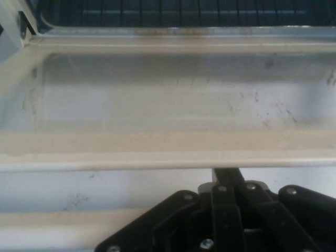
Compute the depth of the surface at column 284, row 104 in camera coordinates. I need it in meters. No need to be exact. 0.38m
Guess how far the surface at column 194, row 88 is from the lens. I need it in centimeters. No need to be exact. 38cm
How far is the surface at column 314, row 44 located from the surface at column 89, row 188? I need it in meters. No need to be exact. 0.32m
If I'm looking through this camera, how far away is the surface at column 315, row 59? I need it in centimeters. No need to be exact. 40cm
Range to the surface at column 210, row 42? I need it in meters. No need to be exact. 0.39m
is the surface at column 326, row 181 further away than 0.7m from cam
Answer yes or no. no
